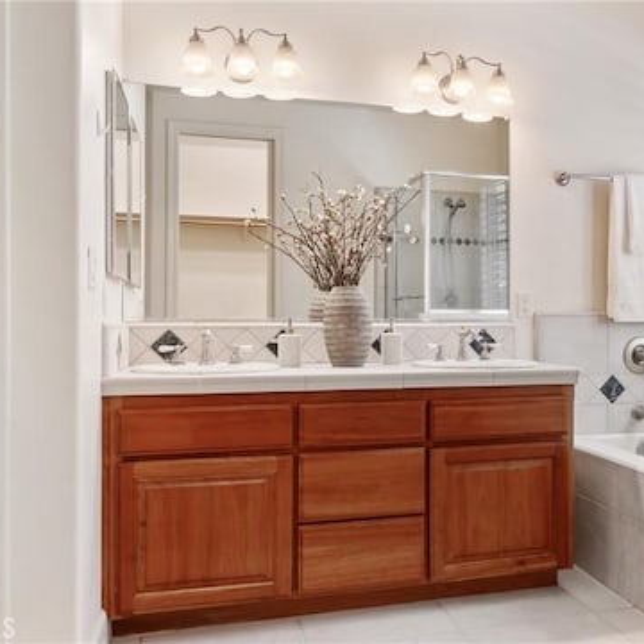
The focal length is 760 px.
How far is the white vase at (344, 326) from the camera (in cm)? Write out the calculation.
Opposite edges: (347, 286), (347, 367)
Physical size ≈ 29.8 cm
Apparent size = 367 - 286 = 81 px
Depth = focal length × physical size / apparent size = 760 × 29.8 / 81 = 279.6 cm
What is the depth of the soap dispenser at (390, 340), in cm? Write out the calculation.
Opposite edges: (391, 320), (391, 364)
Physical size ≈ 17.4 cm
Apparent size = 364 - 320 = 44 px
Depth = focal length × physical size / apparent size = 760 × 17.4 / 44 = 300.5 cm
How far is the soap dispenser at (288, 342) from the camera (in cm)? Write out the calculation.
Opposite edges: (291, 318), (291, 367)
Physical size ≈ 18.2 cm
Apparent size = 367 - 318 = 49 px
Depth = focal length × physical size / apparent size = 760 × 18.2 / 49 = 282.3 cm
